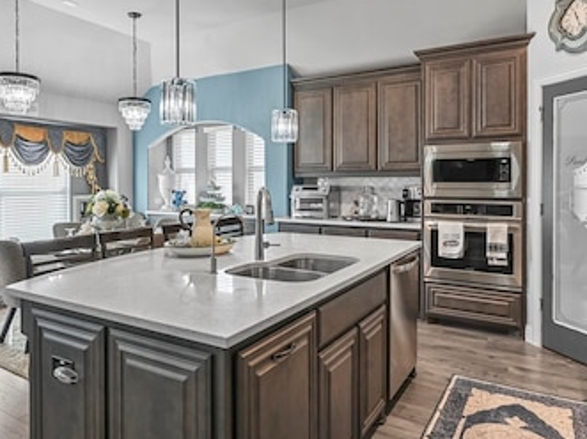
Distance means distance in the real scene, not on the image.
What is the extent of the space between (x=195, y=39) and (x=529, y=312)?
486 cm

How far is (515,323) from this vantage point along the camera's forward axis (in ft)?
13.9

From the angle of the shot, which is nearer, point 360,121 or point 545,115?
point 545,115

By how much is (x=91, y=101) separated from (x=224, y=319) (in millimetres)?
5716

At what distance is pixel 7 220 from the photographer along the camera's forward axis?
5.85 meters

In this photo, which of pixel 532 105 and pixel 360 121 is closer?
pixel 532 105

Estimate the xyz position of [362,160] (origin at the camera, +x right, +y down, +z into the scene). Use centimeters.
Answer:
(73, -66, 516)

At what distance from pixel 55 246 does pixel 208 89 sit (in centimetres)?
350

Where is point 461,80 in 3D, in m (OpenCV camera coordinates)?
(1.50, -1.27, 4.30)

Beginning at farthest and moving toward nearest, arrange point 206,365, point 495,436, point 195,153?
point 195,153 > point 495,436 > point 206,365

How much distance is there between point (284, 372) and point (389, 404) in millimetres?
1479

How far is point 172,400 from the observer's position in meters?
1.50

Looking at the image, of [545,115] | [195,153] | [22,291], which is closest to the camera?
[22,291]

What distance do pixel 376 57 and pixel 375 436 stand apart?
3816 mm

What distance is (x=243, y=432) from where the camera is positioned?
147 cm

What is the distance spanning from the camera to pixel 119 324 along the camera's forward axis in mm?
1603

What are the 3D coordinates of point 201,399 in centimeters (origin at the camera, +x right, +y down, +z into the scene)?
(-28, 53, 145)

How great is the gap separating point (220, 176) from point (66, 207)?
2250mm

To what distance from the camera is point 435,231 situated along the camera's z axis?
452cm

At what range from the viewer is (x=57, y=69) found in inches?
211

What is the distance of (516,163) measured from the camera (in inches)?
162

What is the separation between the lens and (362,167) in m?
5.17
